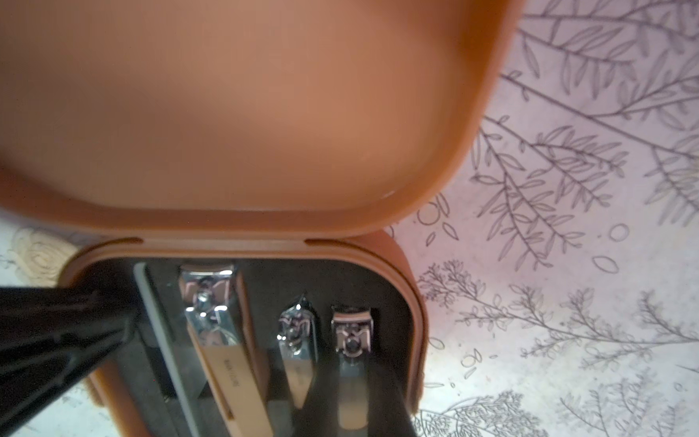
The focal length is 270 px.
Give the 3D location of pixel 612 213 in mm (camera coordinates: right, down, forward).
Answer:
(84, -1, 83)

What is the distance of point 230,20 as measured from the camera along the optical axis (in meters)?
0.063

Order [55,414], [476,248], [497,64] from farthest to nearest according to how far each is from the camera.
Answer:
[55,414] > [476,248] > [497,64]

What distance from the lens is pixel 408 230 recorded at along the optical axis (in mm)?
87

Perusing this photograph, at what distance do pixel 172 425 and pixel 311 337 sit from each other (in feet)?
0.230

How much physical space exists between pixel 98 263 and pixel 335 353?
0.073m

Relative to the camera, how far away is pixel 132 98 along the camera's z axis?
0.070 metres

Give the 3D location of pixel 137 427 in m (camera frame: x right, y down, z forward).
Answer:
(-0.081, 0.074, 0.102)

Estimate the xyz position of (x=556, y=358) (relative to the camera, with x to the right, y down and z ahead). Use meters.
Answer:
(0.084, 0.053, 0.107)

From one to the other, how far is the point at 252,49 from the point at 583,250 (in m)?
0.115

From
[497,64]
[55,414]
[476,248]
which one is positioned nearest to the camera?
[497,64]

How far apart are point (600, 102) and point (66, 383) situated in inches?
6.20

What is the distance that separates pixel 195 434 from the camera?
10.4 cm

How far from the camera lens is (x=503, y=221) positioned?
85mm

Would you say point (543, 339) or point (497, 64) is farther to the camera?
point (543, 339)

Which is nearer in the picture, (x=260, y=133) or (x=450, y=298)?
(x=260, y=133)

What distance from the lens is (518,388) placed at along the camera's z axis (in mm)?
114

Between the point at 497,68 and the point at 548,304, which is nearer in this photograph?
the point at 497,68

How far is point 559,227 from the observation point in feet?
0.280

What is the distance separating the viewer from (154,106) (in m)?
0.070

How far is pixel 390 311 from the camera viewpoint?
85 millimetres

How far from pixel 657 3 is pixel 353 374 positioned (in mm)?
124

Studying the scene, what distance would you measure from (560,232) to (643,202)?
25 mm
